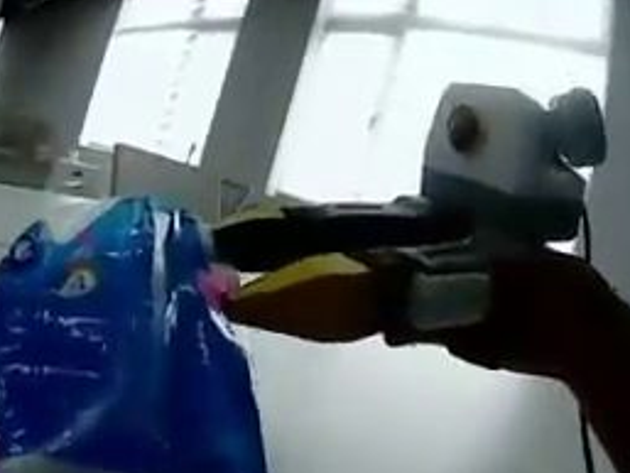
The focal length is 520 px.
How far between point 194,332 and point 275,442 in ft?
0.40

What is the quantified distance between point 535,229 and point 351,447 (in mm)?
155

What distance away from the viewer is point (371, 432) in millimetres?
310

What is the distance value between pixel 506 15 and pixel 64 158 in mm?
2648

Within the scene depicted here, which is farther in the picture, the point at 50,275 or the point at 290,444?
the point at 290,444

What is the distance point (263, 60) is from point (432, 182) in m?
3.25

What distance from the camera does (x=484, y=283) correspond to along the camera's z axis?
0.20 meters

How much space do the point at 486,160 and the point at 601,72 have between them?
7.827ft

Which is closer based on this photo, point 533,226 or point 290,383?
point 533,226

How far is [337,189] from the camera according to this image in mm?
2919

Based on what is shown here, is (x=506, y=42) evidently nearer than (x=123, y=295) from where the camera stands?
No

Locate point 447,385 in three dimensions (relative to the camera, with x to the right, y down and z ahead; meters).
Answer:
(0.133, 0.141, 0.482)

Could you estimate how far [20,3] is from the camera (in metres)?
5.38

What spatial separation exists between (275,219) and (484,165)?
4.27 inches

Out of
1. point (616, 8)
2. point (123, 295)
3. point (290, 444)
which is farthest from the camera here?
point (616, 8)

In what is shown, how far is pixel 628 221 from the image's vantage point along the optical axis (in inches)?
75.29

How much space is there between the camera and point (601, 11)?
2099 mm

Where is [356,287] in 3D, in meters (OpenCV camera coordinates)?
(0.015, 0.018, 0.185)

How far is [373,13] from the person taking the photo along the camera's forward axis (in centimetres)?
293.4

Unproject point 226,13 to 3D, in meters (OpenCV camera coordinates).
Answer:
(-0.604, -1.708, 3.664)

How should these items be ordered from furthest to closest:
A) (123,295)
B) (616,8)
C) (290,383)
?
(616,8), (290,383), (123,295)

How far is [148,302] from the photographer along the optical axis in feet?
0.51

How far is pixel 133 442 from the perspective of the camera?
0.381 feet
